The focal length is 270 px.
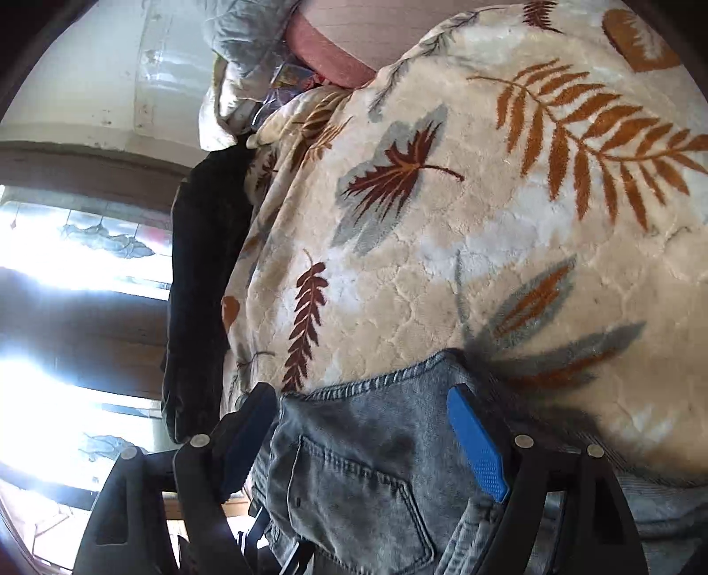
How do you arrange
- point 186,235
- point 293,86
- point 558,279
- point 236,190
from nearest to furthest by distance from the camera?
point 558,279
point 293,86
point 186,235
point 236,190

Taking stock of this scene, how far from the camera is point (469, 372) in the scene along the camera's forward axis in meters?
0.128

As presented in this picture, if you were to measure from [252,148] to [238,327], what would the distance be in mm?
464

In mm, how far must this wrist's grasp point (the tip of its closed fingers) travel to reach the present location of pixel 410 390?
39

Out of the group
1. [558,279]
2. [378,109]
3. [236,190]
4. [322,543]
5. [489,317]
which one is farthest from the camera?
[236,190]

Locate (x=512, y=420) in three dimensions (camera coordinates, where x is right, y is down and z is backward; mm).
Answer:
(70, 50, -104)

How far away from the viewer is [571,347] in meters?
0.101

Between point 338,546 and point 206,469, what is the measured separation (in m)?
0.168

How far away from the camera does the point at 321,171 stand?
32.5 centimetres

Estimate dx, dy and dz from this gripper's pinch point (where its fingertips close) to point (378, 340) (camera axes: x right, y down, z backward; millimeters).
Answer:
(13, -15, -70)

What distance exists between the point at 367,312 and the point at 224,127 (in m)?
0.567

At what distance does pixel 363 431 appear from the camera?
170mm

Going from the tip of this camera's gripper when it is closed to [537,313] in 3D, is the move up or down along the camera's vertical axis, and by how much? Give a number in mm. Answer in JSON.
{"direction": "up", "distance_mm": 36}

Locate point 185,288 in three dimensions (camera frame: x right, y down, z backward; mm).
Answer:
(-336, -45, -450)

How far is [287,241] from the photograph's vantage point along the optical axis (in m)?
0.340

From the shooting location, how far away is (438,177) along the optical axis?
178 millimetres

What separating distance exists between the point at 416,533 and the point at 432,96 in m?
0.349

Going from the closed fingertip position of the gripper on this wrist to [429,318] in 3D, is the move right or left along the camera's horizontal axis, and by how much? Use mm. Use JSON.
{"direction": "right", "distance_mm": 44}

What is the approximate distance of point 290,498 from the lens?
0.180 m

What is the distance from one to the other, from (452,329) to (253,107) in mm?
593

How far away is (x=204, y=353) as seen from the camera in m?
0.487

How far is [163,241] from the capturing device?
2.911ft

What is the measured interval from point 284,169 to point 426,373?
1.242 feet

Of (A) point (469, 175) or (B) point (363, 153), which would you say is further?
(B) point (363, 153)

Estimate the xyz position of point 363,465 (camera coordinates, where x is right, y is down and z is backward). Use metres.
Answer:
(0.003, 0.104, -0.163)

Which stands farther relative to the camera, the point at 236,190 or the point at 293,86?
the point at 236,190

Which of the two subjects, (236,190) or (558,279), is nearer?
(558,279)
